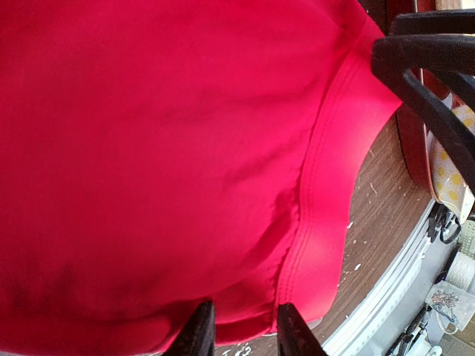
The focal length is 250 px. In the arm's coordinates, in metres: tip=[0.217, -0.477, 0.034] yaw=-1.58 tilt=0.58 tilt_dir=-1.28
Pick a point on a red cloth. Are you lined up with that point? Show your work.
Red cloth: pixel (171, 148)
Where the gripper would land: (244, 310)
Error right in the image ≈ -0.021 m
Error up in the image ≈ 0.067 m
Image right, in the arm's axes = (cos(yaw), sin(yaw)) = (cos(-1.58), sin(-1.58)) = (-0.009, -1.000)
Image up, in the arm's axes = (-sin(yaw), cos(yaw)) = (1.000, -0.009)
Move = error right × image right + error up × image up = -0.021 × (-0.009, -1.000) + 0.067 × (1.000, -0.009) = (0.067, 0.020) m
Target = tip + move = (0.217, -0.477) + (0.067, 0.020) = (0.284, -0.457) m
Distance to move = √(0.067² + 0.020²) = 0.070 m
Lined up (within 0.02 m)? 0.070 ≥ 0.02, so no
